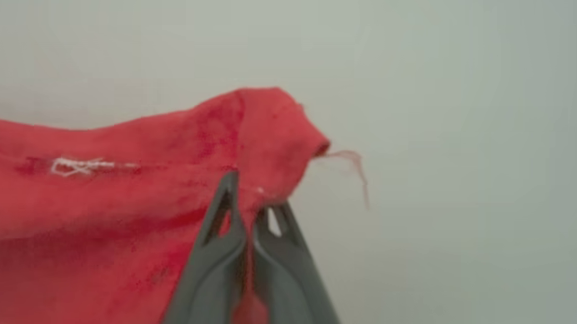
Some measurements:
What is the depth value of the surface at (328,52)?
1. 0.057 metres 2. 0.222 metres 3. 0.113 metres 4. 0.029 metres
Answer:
2.
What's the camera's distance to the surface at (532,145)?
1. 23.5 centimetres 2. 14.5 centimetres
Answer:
1.
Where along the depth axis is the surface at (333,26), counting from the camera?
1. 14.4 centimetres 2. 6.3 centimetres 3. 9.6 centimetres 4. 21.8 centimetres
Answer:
4.
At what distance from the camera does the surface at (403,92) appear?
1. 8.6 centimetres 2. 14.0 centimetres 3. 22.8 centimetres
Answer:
3.
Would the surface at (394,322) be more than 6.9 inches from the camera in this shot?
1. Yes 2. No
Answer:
1.
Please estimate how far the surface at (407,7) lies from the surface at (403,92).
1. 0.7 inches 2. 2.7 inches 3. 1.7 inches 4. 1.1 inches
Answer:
3.
